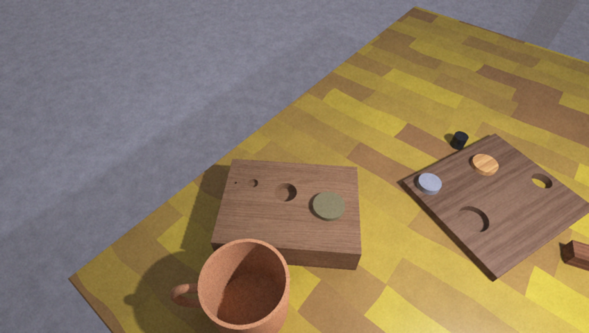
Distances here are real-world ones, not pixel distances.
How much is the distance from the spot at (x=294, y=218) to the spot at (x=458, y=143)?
0.332 metres
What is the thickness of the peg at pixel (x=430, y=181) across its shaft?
0.035 metres
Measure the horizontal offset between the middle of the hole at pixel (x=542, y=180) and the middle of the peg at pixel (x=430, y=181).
0.183 metres
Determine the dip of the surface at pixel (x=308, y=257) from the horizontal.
90°
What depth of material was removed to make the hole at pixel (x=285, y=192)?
0.014 metres
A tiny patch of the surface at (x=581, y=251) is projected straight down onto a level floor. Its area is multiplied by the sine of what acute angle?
90°
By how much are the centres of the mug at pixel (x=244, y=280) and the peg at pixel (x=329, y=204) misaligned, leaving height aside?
0.150 metres
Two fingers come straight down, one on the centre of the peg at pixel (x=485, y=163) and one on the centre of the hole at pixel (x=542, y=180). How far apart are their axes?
0.087 metres
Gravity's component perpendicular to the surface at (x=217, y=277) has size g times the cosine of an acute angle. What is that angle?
88°
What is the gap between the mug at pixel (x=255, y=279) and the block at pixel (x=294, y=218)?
0.010 metres
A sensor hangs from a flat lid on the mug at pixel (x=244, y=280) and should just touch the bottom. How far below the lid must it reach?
0.084 metres
